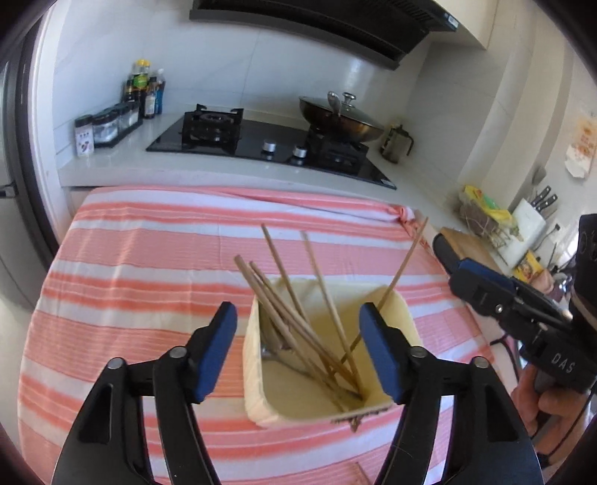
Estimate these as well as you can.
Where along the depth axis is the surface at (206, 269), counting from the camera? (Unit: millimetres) 332
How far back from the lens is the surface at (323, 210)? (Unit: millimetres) 530
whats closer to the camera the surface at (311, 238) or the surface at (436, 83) surface at (311, 238)
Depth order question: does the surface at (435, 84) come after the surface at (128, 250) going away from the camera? Yes.
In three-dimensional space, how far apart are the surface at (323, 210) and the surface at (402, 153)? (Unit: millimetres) 709
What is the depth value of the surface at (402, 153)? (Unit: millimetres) 951
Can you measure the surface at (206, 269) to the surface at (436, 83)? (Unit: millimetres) 1162
